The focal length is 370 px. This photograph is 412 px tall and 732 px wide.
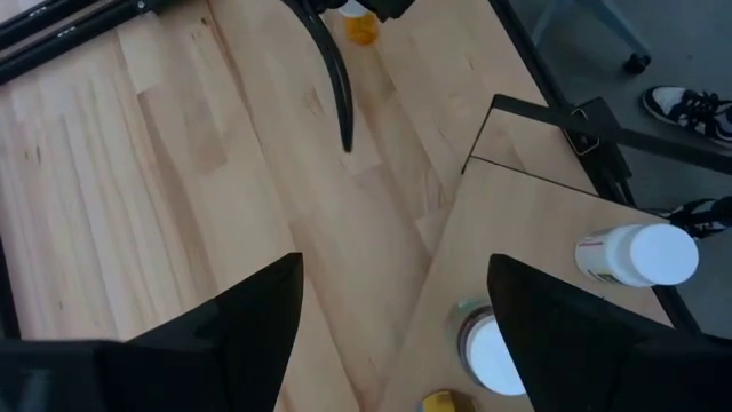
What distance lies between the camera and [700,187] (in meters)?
1.155

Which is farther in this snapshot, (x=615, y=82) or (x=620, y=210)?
(x=615, y=82)

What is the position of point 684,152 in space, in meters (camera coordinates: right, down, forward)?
(0.198, -0.035, 0.229)

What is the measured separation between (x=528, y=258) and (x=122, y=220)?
0.495m

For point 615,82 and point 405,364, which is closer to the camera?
point 405,364

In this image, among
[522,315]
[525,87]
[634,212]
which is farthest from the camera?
[525,87]

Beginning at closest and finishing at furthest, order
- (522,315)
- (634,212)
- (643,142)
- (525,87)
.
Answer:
1. (522,315)
2. (643,142)
3. (634,212)
4. (525,87)

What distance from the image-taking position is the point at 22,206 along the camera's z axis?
50.8 cm

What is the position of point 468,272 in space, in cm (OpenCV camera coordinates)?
(9.9, 6.3, 36.7)

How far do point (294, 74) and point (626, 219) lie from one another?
40.9 cm

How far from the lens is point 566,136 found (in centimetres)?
41.0

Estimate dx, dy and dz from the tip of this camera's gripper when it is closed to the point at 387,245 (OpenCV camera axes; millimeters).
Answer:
(11, 23, 318)

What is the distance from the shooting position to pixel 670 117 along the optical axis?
3.840ft

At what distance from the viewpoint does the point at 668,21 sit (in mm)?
1239

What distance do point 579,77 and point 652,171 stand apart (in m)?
0.388

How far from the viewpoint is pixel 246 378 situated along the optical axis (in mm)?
66

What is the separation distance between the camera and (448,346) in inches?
14.13

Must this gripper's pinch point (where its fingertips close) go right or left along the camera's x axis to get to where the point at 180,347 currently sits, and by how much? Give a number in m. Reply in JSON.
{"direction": "left", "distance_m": 0.038}

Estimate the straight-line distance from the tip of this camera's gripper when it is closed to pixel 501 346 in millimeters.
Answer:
175

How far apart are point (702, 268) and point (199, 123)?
4.653 feet

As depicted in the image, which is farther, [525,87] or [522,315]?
[525,87]

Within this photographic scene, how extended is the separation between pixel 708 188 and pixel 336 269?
132.5cm

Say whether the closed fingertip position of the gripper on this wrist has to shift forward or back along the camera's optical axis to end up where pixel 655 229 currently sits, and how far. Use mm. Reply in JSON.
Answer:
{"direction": "forward", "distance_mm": 152}

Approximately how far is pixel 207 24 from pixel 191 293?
1.194 feet

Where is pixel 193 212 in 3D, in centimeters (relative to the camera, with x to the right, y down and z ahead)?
(-22.2, 0.4, 46.9)

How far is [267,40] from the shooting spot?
49.2 centimetres

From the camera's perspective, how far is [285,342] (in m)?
0.089
